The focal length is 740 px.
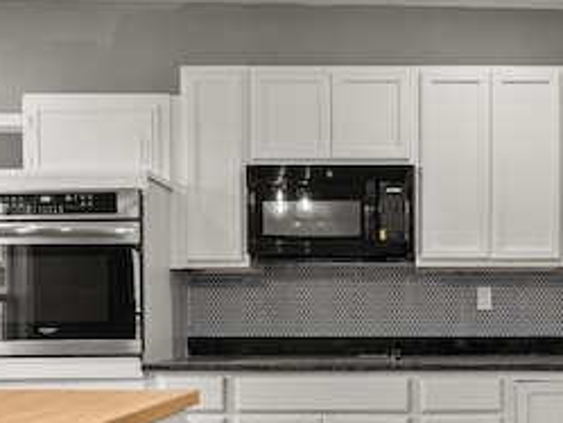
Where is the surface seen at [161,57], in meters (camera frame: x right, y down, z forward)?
(-0.58, -0.76, 4.04)

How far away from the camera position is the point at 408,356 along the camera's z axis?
3.58 metres

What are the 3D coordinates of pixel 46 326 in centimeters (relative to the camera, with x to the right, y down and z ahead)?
(-95, 49, 324)

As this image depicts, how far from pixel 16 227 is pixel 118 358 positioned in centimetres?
68

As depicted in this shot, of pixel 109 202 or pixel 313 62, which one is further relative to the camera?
pixel 313 62

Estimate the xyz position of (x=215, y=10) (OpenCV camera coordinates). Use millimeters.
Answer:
(-304, -1003, 4025)

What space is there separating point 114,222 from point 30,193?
0.36m

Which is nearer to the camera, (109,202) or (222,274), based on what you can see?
(109,202)

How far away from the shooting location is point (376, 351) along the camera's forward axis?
368 cm

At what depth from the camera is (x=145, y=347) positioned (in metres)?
3.23

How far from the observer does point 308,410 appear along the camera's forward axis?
307 centimetres

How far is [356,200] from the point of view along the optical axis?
342 cm

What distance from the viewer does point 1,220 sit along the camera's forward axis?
332 centimetres

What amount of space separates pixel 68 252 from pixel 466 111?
1.85 metres

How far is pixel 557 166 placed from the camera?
335 cm

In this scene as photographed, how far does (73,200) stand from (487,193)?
1.80m

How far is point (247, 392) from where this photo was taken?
312cm

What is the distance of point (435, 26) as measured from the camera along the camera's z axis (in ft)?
12.6

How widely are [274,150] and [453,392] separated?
138 centimetres

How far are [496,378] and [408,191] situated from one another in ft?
3.10
